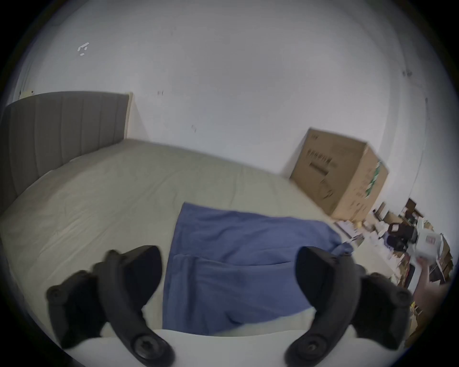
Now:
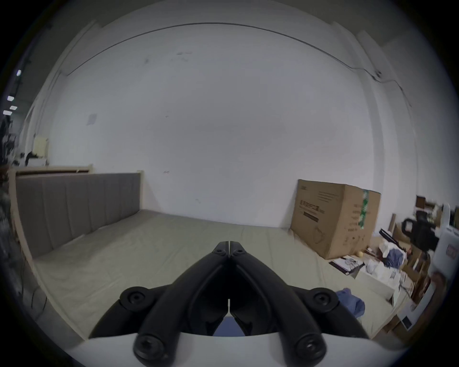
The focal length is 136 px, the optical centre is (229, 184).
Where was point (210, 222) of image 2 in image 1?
[205, 154]
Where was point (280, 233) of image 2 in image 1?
[280, 180]
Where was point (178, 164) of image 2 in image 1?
[176, 85]
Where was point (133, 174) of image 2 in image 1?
[121, 96]
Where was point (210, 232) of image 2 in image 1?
[205, 164]
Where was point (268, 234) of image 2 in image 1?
[269, 177]
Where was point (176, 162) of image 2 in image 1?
[173, 83]
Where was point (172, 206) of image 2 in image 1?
[162, 134]
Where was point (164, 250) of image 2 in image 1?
[145, 178]
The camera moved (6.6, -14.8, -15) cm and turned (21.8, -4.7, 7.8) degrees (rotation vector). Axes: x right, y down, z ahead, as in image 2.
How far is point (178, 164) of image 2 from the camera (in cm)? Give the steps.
Same point in image 1: (176, 85)
Lens distortion: too large to triangulate
Depth by eye: about 117.2 cm
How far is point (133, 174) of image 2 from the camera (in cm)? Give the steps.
Same point in image 1: (121, 96)
Lens distortion: too large to triangulate
Depth by eye: about 99.9 cm
